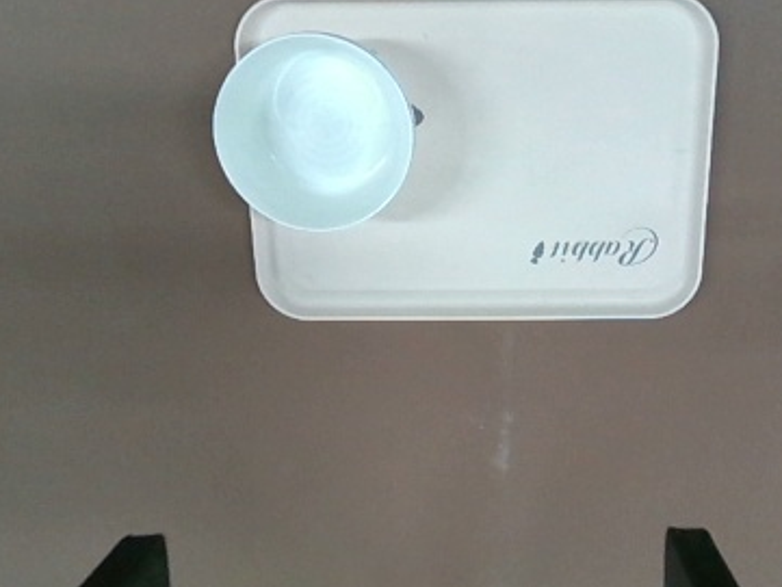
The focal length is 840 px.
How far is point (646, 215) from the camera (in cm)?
57.2
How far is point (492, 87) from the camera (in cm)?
54.8
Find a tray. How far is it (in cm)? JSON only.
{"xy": [598, 135], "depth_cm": 55.6}
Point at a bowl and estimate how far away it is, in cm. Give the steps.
Position in the image: (319, 126)
Edge pixels: (213, 132), (412, 132)
Size in pixels = 412 − 213 = 199 px
Physical size ≈ 12.0 cm
Depth = focal length × physical size ÷ size in pixels = 840 × 12.0 ÷ 199 = 50.7 cm
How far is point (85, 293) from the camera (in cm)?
59.6
